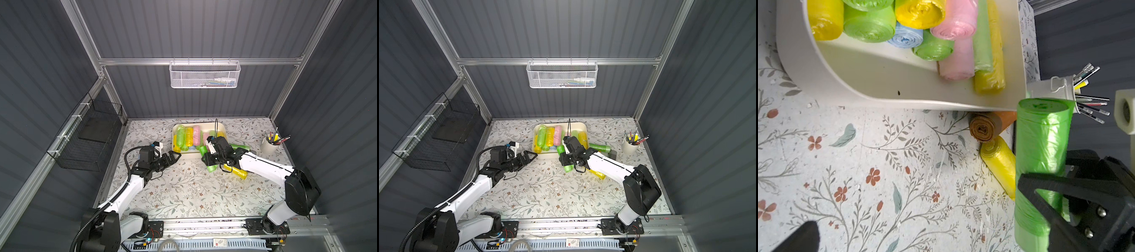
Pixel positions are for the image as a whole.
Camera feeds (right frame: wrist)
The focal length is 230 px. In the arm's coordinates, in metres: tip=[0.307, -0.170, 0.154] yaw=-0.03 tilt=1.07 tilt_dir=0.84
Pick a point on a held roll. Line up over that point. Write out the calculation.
Held roll: pixel (1041, 143)
Spot straight below the gripper: (797, 200)
Offset right in the picture ≈ 0.129 m
Offset up in the picture ≈ 0.042 m
Picture right, in the arm's axes = (cos(yaw), sin(yaw)) = (cos(-0.03), sin(-0.03)) = (1.000, -0.030)
Picture up, in the arm's axes = (-sin(yaw), cos(yaw)) = (0.030, 1.000)
Move = offset right × picture right + offset up × picture up = 0.129 × (1.000, -0.030) + 0.042 × (0.030, 1.000) = (0.130, 0.038) m
New position = tip + move = (0.307, -0.170) + (0.130, 0.038) = (0.437, -0.132) m
Length of the move = √(0.130² + 0.038²) = 0.135 m
Already lined up (within 0.02 m)? 0.135 ≥ 0.02, so no
